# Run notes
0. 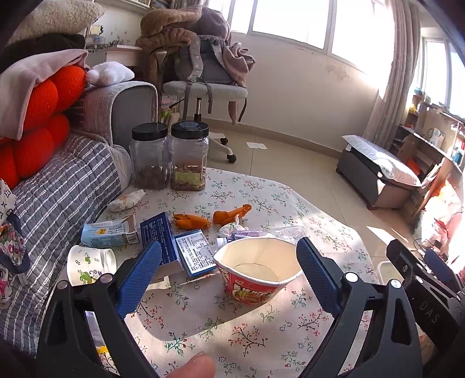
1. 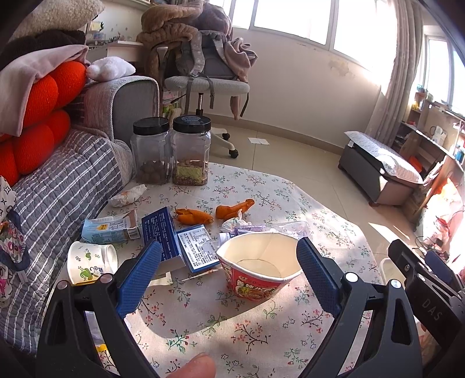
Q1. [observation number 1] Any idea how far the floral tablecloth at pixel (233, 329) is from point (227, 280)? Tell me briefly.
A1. Roughly 0.080 metres in a straight line.

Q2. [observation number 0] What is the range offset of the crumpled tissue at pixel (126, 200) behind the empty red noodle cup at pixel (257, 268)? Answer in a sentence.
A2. The crumpled tissue at pixel (126, 200) sits 0.058 metres further back.

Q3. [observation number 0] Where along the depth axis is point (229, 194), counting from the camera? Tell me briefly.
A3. Roughly 0.478 metres.

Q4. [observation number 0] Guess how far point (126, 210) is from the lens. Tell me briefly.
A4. Somewhere near 0.371 metres.

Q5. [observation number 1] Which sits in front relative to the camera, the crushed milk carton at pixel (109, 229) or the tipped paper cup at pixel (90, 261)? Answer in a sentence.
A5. The tipped paper cup is nearer the lens.

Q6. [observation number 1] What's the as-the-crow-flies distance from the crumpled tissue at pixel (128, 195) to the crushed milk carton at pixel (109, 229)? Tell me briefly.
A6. Somewhere around 0.106 metres.

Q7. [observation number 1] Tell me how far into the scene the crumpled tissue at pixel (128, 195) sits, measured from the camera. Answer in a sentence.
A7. The camera is 0.361 metres from the crumpled tissue at pixel (128, 195).

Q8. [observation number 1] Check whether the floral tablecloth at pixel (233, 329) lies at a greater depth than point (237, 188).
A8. nope

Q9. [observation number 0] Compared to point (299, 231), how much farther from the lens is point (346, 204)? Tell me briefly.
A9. Close to 0.628 metres.

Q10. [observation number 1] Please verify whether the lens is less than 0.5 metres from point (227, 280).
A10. yep

